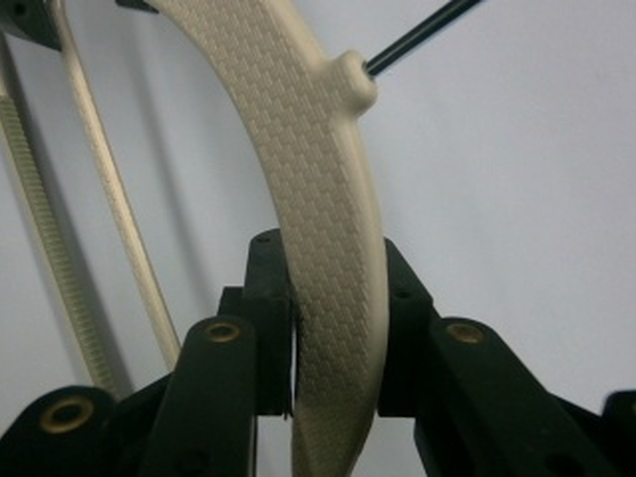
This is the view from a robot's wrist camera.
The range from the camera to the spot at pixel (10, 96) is 0.154 m.
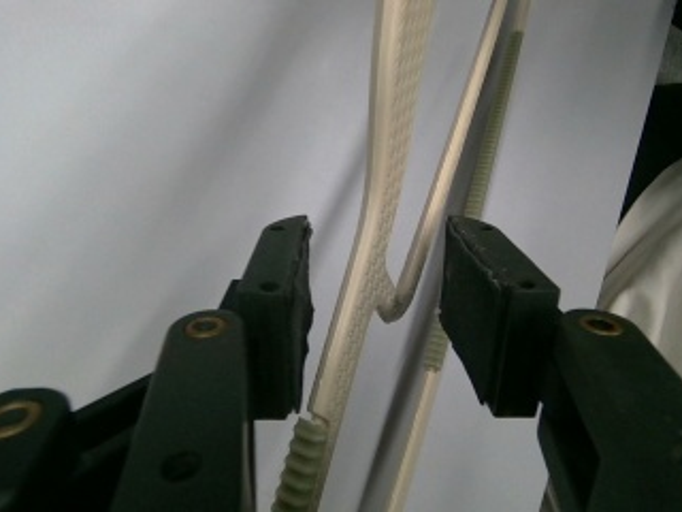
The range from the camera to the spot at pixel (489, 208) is 0.181 m.
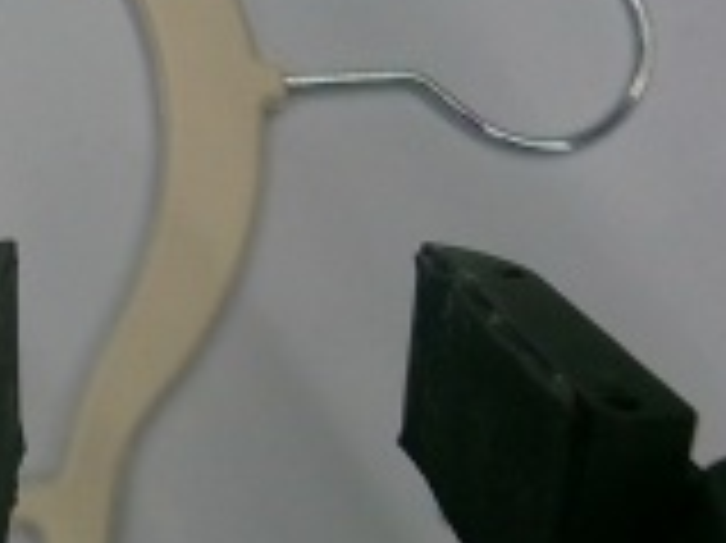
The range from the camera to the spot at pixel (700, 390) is 0.212 m.
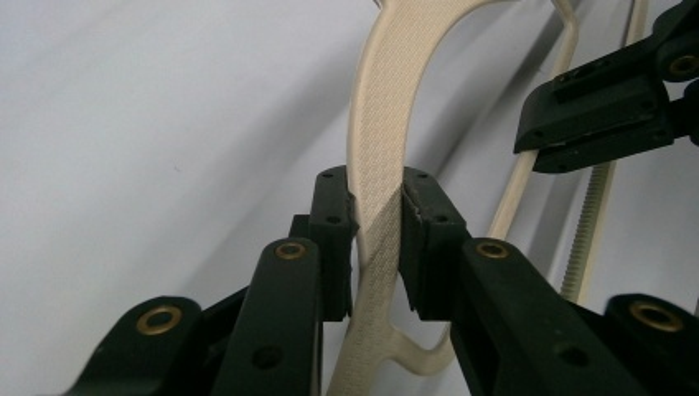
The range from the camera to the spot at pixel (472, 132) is 0.174 m.
